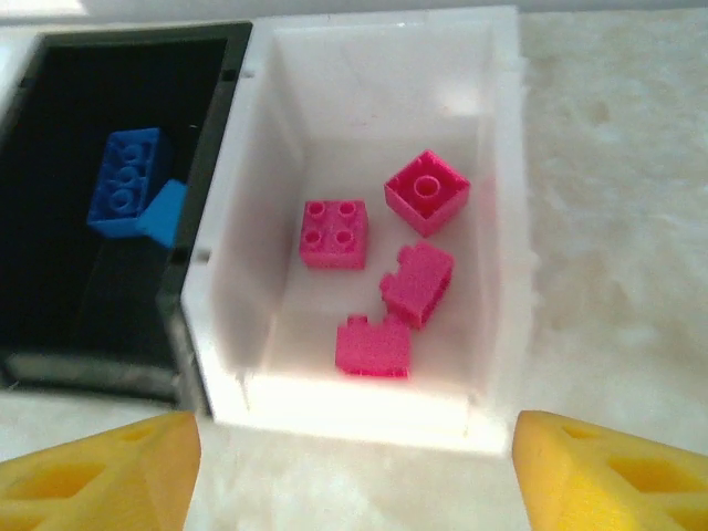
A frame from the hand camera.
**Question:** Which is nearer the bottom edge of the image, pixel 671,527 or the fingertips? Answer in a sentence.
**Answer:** Pixel 671,527 is closer to the bottom edge than the fingertips.

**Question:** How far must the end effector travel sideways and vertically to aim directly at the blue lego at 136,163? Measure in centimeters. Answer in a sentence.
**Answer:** The offset is 13 centimetres left and 2 centimetres up.

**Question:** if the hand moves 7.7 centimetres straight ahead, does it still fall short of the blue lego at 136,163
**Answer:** yes

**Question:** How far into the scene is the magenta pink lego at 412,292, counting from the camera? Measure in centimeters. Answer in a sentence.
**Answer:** The camera is 19 centimetres from the magenta pink lego at 412,292.

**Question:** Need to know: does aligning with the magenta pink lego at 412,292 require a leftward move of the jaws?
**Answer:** no

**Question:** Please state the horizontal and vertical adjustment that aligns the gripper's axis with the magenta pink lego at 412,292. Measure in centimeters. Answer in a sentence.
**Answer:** The in-plane displacement from the gripper axis to the magenta pink lego at 412,292 amounts to 3 centimetres right and 2 centimetres down.

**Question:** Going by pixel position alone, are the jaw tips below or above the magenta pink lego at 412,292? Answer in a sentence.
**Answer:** The jaw tips appear below the magenta pink lego at 412,292 in the 2D image.

